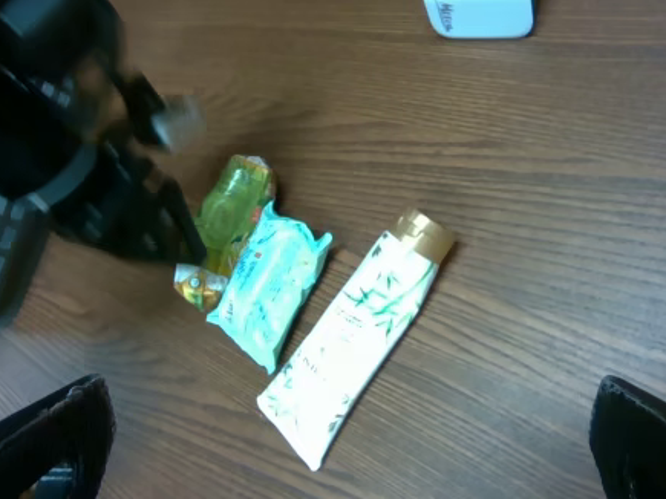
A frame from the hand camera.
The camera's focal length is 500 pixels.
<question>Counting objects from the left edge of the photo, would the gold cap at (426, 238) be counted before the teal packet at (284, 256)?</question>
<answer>no</answer>
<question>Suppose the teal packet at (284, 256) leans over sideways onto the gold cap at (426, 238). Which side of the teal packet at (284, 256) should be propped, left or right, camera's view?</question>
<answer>right</answer>
